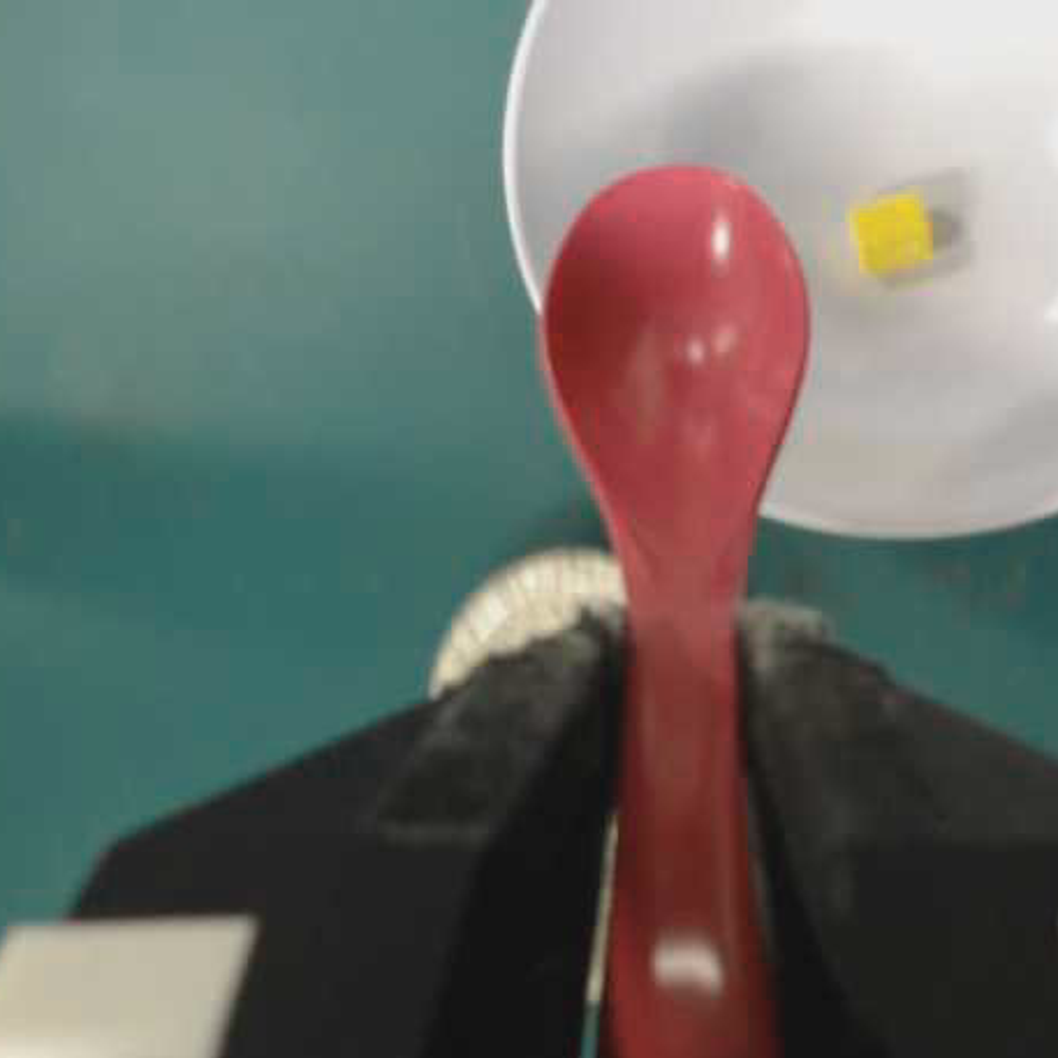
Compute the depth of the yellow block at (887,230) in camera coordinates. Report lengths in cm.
31 cm

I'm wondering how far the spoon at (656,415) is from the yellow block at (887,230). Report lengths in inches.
6 in

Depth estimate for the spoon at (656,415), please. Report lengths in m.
0.17 m

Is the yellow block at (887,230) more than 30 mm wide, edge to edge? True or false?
false

